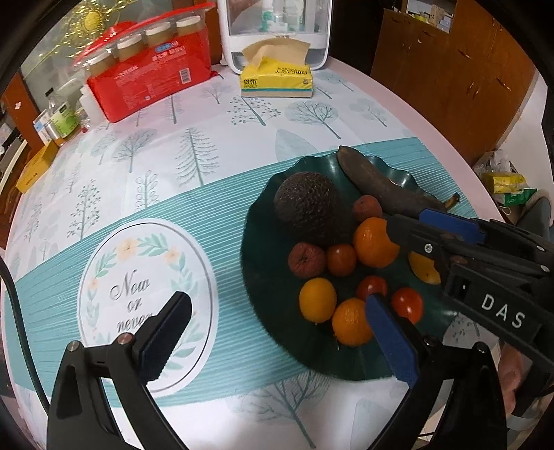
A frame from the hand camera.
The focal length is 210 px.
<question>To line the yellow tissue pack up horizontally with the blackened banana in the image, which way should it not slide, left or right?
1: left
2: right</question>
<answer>1</answer>
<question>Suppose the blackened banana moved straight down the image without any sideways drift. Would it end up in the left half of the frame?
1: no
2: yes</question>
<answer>1</answer>
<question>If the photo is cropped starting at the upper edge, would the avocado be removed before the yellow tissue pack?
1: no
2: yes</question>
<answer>1</answer>
